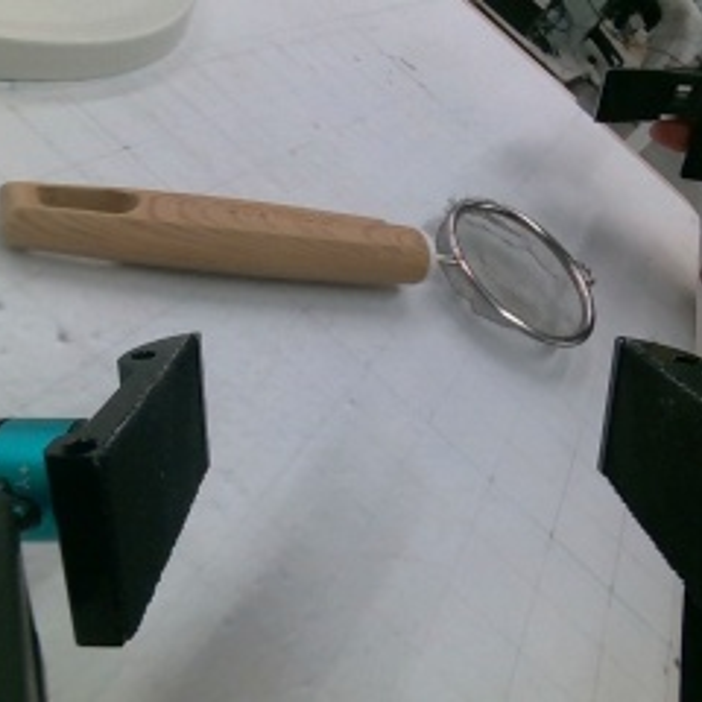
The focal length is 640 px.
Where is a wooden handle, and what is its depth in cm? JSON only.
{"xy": [188, 232], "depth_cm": 15.6}
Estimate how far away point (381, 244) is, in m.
0.19
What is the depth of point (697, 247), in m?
0.43
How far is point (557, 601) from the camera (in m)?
0.17
